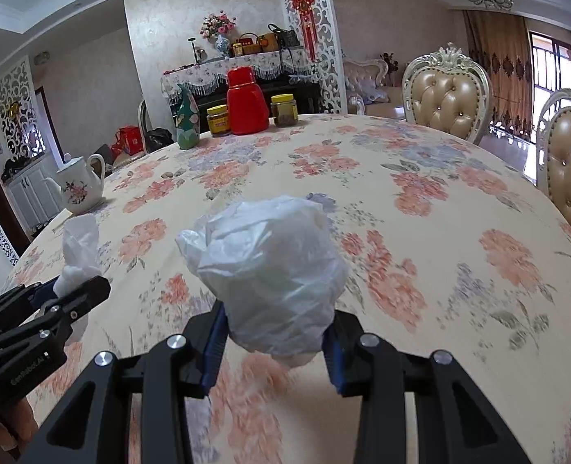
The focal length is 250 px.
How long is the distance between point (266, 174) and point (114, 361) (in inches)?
18.63

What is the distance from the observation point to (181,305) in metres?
0.252

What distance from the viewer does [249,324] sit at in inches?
3.46

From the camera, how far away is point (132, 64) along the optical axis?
2.487 m

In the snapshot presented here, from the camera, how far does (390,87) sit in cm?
285.0

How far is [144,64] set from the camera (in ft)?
6.393

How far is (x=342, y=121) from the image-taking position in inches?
31.49

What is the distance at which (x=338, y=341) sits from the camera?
0.079 m

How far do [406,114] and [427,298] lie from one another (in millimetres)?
1302

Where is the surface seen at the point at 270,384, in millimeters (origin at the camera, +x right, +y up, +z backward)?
(-11, -120, -173)

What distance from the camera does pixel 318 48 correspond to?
208.4 centimetres

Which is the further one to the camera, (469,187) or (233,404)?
(469,187)

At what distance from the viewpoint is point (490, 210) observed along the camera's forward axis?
0.306m

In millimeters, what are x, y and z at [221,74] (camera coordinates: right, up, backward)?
(-618, 1573, -2108)

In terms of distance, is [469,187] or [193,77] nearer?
[469,187]

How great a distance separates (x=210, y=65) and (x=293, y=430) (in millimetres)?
2700

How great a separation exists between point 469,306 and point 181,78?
2650mm

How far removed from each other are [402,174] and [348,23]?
3.524 meters

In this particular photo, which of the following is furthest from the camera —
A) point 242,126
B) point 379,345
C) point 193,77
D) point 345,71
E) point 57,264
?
point 345,71

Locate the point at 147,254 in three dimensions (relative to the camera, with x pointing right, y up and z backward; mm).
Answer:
(-206, -34, -335)

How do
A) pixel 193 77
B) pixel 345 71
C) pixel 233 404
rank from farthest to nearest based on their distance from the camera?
pixel 345 71, pixel 193 77, pixel 233 404

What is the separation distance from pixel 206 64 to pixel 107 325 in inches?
100.90

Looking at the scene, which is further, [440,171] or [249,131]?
[249,131]
